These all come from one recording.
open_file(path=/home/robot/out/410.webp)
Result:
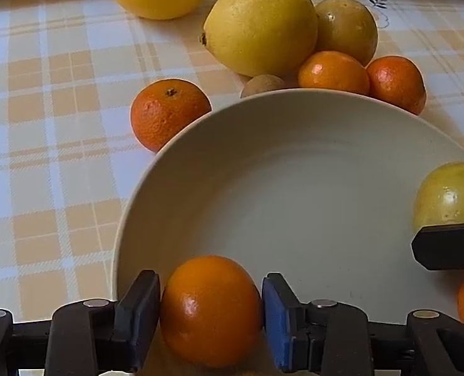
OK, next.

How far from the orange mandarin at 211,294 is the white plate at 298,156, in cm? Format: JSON {"result_cm": 10.8}
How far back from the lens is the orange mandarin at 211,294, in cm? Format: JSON {"result_cm": 13.8}
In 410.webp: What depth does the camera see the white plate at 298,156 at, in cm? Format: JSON {"result_cm": 22.7}
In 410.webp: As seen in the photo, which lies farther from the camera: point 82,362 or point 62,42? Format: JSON {"result": "point 62,42"}
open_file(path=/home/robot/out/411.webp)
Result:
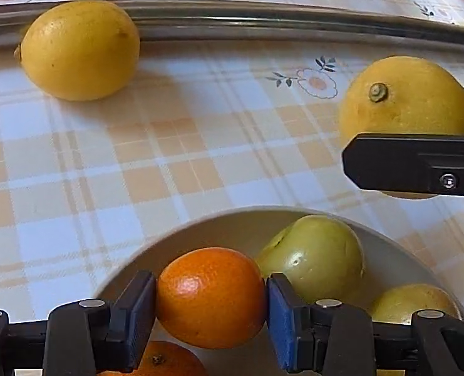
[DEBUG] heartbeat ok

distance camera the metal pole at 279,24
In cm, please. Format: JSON {"result_cm": 31.2}
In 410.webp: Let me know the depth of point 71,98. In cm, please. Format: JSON {"result_cm": 23.5}
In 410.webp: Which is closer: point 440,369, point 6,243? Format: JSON {"result": "point 440,369"}
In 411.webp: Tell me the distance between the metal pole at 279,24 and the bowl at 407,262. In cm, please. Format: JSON {"result_cm": 18.6}
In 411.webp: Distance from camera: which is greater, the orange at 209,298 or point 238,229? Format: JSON {"result": "point 238,229"}
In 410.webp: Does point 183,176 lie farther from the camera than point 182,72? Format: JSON {"result": false}
